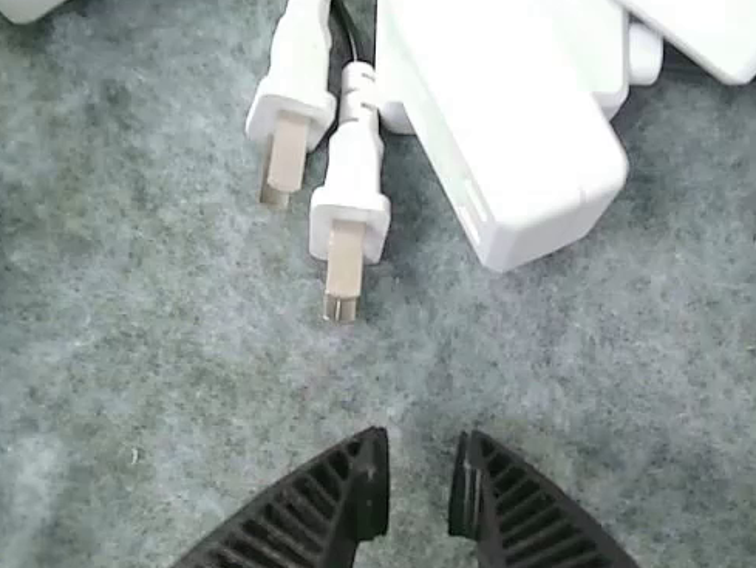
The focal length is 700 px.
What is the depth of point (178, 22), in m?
0.151
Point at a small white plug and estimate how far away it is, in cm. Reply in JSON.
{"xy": [351, 211], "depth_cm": 12.8}
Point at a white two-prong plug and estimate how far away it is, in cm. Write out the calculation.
Location: (292, 113)
Edge pixels: (266, 75), (333, 96)
Apparent span = √((333 − 266)² + (96 − 75)²) = 70 px
Actual span ≈ 1.3 cm
Distance from the camera = focal length × actual span ÷ apparent span = 700 × 1.3 ÷ 70 = 13.0 cm
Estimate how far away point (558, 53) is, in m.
0.113
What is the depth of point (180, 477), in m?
0.136
